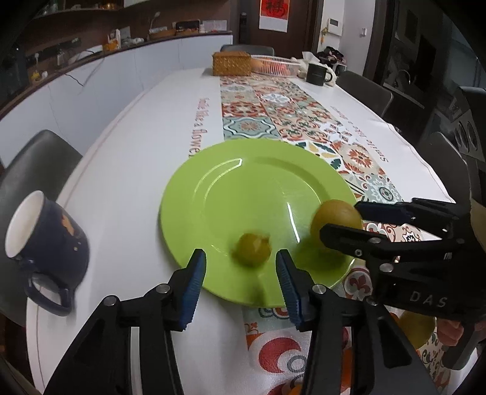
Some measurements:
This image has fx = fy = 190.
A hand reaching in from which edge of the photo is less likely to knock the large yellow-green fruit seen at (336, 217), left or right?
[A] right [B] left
B
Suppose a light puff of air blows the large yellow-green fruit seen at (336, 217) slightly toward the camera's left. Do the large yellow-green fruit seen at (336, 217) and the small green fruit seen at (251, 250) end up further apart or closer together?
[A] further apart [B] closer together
B
